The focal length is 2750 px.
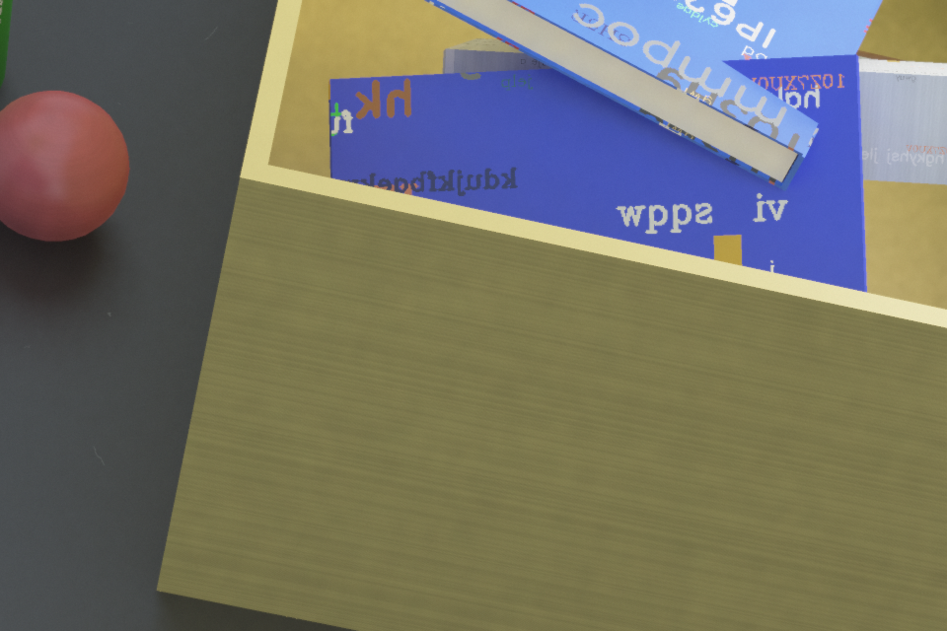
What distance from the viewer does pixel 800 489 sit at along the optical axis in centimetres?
87.9

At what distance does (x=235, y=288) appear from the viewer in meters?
0.832

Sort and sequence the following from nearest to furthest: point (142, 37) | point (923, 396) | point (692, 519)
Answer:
point (923, 396)
point (692, 519)
point (142, 37)

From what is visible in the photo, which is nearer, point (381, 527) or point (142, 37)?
point (381, 527)

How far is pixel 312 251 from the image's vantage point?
2.675 ft

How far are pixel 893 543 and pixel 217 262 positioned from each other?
0.989 feet

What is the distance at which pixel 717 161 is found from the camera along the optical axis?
90.7 cm

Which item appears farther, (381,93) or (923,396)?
(381,93)

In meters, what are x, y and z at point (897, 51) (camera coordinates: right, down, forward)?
(0.186, -0.116, 1.206)

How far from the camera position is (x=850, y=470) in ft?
2.850

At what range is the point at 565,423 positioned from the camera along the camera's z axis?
0.865 meters

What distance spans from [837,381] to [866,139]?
0.134 meters

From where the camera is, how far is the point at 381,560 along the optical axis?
3.061ft

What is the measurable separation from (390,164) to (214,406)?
0.350 ft

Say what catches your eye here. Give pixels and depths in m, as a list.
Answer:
- ball (59, 166): 1.008 m

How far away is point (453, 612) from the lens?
3.125 feet

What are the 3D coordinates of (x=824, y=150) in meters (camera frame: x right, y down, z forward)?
(0.115, -0.054, 0.902)

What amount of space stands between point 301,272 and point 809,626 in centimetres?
23.4
